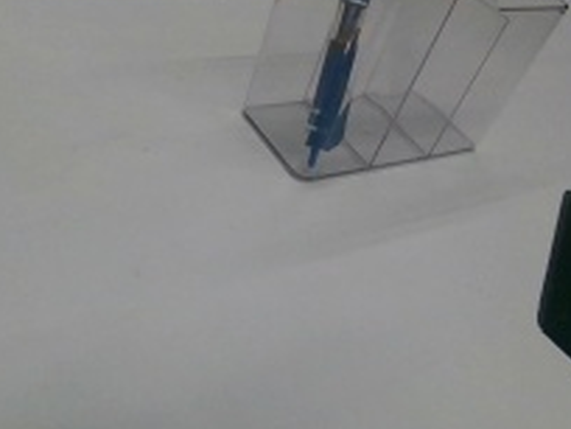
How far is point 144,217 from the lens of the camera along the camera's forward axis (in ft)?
0.771

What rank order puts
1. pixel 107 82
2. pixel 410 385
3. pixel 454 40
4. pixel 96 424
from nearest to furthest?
pixel 96 424, pixel 410 385, pixel 454 40, pixel 107 82

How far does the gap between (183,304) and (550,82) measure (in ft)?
1.170

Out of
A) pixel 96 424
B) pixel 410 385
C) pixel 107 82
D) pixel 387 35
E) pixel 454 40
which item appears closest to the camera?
pixel 96 424

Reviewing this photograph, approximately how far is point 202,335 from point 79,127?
0.388ft

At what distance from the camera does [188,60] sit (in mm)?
334

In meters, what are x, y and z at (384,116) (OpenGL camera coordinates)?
(0.044, 0.044, -0.281)

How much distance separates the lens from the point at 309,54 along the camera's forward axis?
260mm

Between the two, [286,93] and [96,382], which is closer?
[96,382]

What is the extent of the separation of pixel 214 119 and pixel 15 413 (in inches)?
6.89

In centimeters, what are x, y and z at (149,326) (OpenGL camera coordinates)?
(-4.6, -3.7, -19.9)

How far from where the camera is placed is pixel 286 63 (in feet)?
0.890

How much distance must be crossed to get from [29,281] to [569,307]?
0.163 metres

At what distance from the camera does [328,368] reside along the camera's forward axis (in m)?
0.211

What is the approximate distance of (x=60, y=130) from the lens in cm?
25.8

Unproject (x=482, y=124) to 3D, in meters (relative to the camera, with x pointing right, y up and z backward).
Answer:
(0.103, 0.048, -0.333)

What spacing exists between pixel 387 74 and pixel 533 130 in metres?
0.171

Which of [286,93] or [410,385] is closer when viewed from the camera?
[410,385]

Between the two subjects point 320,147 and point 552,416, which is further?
point 320,147

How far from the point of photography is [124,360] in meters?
0.188

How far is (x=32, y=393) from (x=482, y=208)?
0.746 ft

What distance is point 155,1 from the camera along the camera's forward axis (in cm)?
37.4

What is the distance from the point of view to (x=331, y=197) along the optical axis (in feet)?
0.924
